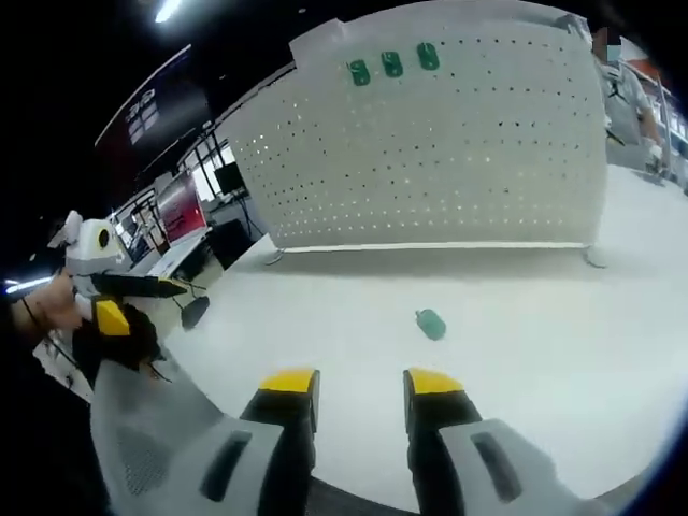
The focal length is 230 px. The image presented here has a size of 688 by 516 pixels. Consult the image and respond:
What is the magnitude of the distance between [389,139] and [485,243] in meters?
0.230

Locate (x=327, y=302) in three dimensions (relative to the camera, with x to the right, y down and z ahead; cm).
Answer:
(-4.8, 6.1, 35.5)

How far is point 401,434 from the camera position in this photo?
16.3 centimetres

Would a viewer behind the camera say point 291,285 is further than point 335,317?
Yes

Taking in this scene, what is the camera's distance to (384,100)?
0.264 metres

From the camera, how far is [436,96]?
9.15 inches

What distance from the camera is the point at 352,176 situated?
0.366 metres

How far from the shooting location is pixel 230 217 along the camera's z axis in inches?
98.95

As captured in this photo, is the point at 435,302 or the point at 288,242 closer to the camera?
the point at 435,302

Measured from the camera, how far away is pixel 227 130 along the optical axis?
0.389 metres

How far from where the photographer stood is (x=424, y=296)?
1.000 feet

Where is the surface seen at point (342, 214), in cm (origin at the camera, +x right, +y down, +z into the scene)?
(-2.9, -9.4, 42.4)

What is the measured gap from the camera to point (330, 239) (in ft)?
1.568

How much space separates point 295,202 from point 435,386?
0.443 m

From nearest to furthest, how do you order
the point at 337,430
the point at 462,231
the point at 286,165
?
the point at 337,430 → the point at 462,231 → the point at 286,165

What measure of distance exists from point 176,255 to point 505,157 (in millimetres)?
906

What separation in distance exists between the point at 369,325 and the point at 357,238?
20.4 centimetres

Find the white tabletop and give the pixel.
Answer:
(559, 323)
